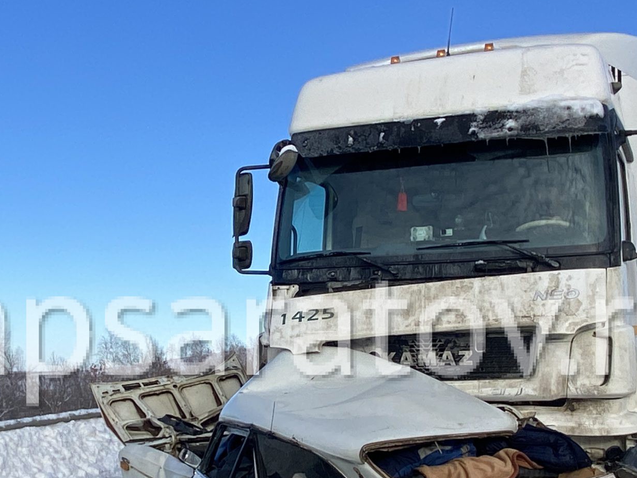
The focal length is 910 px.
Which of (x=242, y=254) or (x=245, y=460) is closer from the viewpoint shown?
(x=245, y=460)

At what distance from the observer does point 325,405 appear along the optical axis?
5.23 meters

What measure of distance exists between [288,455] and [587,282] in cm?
227

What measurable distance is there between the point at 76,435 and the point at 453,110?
9533 millimetres

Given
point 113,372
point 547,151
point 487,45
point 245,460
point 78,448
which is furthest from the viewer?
point 113,372

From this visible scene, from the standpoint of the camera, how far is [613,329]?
5.81m

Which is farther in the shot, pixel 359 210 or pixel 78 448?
pixel 78 448

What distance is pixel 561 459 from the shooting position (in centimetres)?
502

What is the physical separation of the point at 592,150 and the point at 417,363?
1.86 meters

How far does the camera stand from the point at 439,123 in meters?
6.64

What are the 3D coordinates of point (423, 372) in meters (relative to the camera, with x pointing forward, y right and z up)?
(6.08, 0.71, -0.90)

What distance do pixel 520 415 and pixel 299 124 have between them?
2.80 meters

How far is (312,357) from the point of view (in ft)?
20.2

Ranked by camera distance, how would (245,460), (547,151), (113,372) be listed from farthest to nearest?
(113,372), (547,151), (245,460)

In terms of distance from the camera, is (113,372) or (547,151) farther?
(113,372)

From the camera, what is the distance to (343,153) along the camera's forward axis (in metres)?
6.83

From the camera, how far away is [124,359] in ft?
98.6

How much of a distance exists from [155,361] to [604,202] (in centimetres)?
2425

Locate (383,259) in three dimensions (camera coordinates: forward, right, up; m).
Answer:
(6.34, 0.45, -0.15)

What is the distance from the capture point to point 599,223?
604 centimetres

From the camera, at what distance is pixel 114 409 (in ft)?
25.4

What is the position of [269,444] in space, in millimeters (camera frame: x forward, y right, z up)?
(5207, -288, -1204)

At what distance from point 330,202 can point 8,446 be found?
7495 mm
